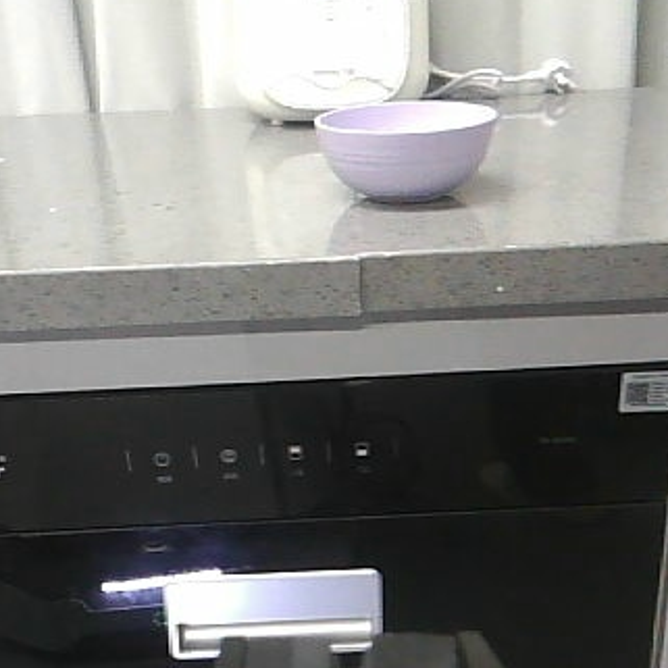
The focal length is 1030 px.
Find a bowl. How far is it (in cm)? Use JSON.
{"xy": [402, 152], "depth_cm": 72.2}
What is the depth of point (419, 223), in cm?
72.2
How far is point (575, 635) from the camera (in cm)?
80.7
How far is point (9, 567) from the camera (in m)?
0.771
